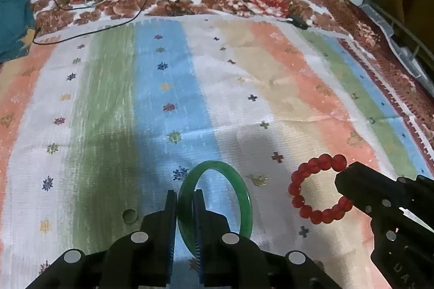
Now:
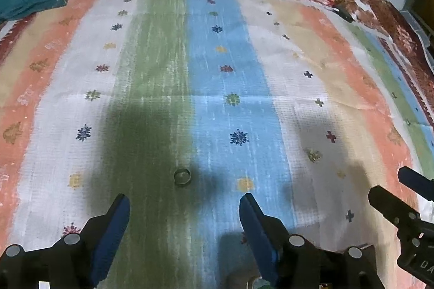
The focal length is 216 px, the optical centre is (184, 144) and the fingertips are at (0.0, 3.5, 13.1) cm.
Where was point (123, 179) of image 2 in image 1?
[81, 223]
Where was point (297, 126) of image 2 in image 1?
[240, 154]
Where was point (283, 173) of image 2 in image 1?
[225, 202]
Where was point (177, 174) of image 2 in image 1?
[125, 214]
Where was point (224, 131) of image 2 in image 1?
[167, 170]
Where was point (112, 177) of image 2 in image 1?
[73, 221]
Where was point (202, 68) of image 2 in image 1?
[146, 110]
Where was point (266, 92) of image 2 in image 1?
[208, 124]
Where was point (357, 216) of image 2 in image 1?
[313, 231]
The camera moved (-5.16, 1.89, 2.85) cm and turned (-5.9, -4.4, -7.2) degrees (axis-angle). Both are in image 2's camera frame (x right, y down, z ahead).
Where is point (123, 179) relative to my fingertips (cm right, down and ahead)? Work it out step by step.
In image 1: (81, 223)
Lens distortion: too large to triangulate
Depth by eye ≈ 21.8 cm
Right of the camera ≈ -6.4 cm
Down from the camera ≈ 3.6 cm
From the fingertips = (right, down, depth) − fingertips = (-6.4, 3.6, 21.8) − (0.0, 3.5, 13.1) = (-6.4, 0.1, 8.7) cm
Between the fingers? no
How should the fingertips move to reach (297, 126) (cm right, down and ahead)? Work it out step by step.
In image 1: (240, 154)
Lens distortion: too large to triangulate
Depth by eye ≈ 26.2 cm
Right of the camera ≈ 15.3 cm
Down from the camera ≈ -2.4 cm
From the fingertips = (right, down, depth) − fingertips = (15.3, -2.4, 26.2) − (0.0, 3.5, 13.1) = (15.3, -5.9, 13.1) cm
Between the fingers? no
